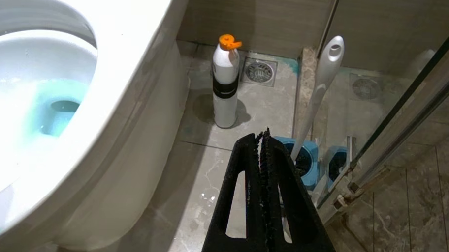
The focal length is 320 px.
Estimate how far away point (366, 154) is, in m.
0.39
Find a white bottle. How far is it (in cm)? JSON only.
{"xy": [226, 57], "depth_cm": 65.8}
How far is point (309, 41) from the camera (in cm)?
91.8
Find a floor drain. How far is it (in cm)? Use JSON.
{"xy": [259, 72], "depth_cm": 96.0}
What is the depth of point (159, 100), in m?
0.70
